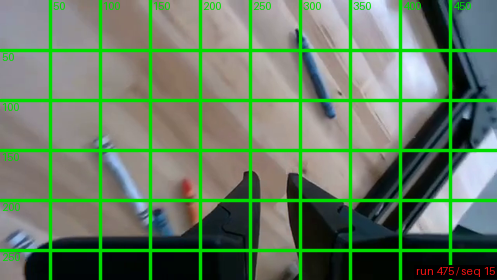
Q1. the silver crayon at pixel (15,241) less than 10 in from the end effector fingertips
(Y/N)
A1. Y

